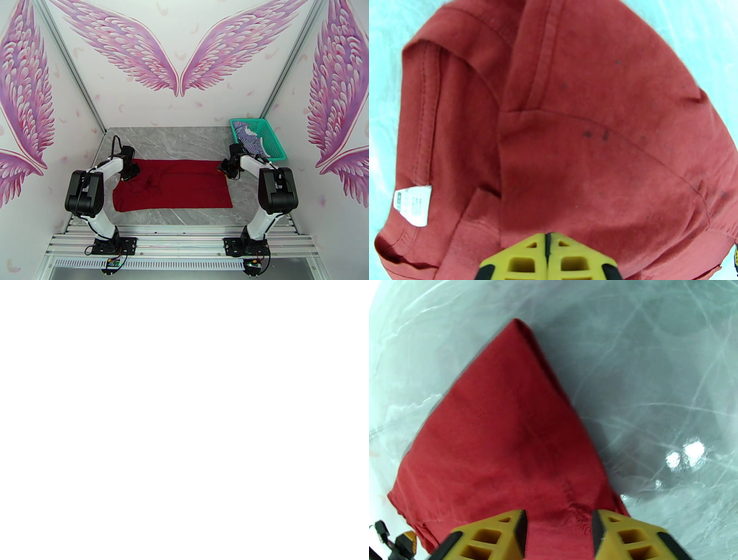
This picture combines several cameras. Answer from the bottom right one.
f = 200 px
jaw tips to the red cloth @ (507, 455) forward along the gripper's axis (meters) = 0.028
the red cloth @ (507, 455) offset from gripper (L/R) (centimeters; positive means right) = -3.1
